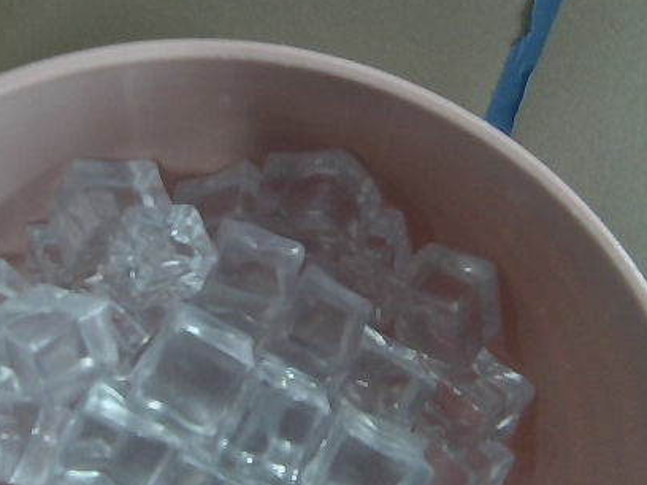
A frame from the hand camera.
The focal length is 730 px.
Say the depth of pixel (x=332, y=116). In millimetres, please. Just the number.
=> 158
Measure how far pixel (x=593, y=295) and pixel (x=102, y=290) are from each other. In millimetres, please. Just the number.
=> 113
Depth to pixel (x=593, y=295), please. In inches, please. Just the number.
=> 6.2
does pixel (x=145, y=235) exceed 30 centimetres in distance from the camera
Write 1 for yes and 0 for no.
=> 0
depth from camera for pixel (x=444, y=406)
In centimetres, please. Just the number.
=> 19.6
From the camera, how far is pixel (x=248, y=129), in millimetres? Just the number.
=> 173
